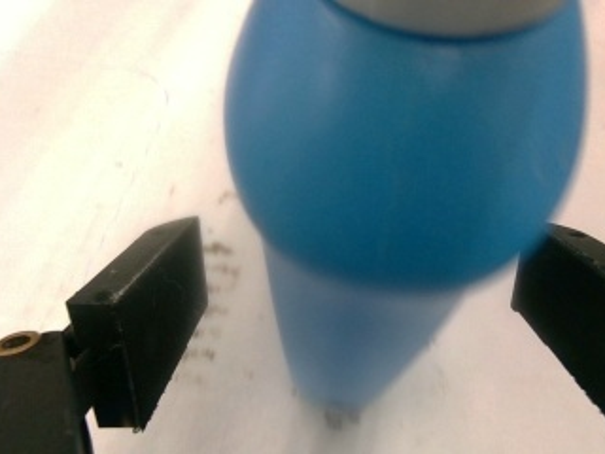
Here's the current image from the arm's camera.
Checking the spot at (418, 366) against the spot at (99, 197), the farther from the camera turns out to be the spot at (99, 197).
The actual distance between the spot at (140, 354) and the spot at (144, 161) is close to 19.7 cm.
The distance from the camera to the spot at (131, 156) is 25.2 cm.
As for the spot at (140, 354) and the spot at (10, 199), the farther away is the spot at (10, 199).
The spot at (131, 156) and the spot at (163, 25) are 12.0 cm apart.
